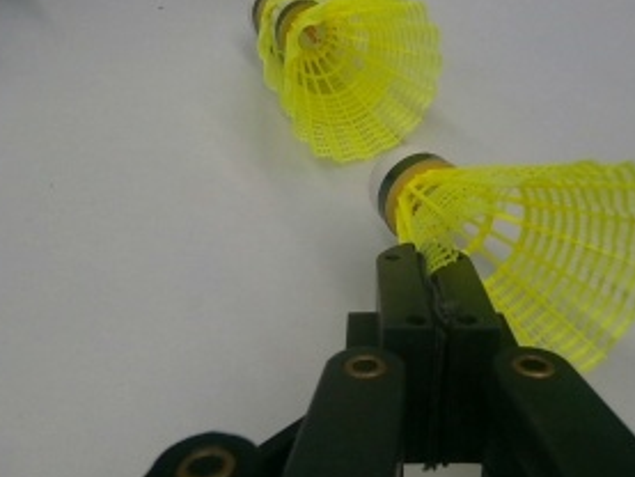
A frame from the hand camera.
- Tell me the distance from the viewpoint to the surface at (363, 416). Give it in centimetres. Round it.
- 6 centimetres
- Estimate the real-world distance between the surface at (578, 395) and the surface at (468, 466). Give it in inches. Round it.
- 3 inches
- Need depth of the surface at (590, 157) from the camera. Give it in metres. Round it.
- 0.20 metres
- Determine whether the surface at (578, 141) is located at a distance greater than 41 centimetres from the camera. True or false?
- False
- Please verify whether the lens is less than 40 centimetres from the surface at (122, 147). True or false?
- True
